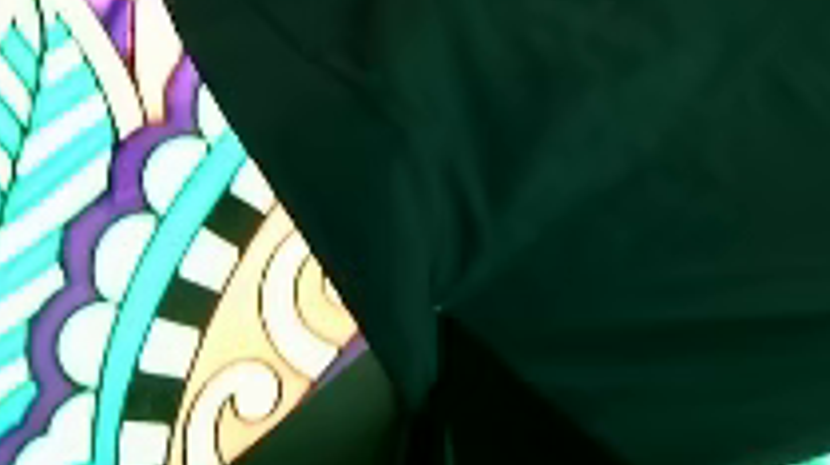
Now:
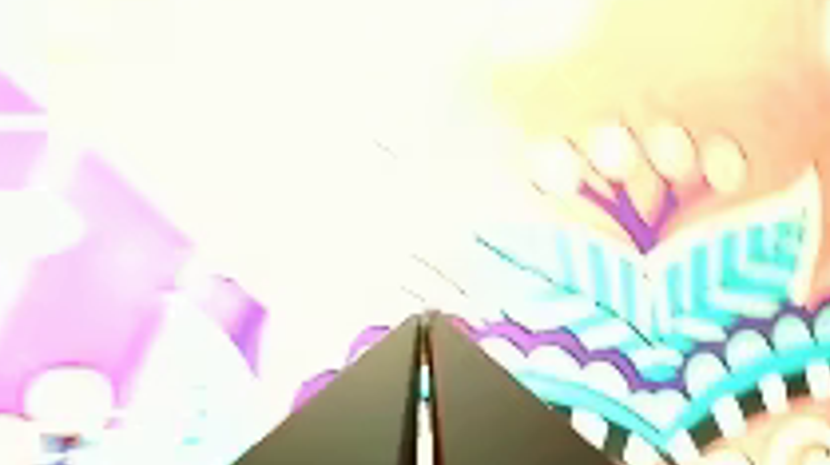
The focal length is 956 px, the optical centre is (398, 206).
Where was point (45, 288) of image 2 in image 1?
out of view
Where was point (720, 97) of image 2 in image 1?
out of view
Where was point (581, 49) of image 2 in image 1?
out of view
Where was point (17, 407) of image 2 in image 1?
out of view
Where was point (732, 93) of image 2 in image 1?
out of view
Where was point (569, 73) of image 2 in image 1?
out of view
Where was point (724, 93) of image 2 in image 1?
out of view
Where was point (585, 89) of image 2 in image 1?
out of view
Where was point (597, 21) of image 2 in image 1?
out of view
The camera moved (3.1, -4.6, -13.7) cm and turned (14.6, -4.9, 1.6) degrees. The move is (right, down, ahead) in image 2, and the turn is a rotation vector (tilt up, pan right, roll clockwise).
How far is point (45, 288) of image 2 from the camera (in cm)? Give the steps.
In image 1: out of view, so can't triangulate
Depth by eye ≈ 42.4 cm
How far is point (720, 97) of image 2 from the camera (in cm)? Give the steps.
In image 1: out of view, so can't triangulate
Depth by eye ≈ 54.3 cm
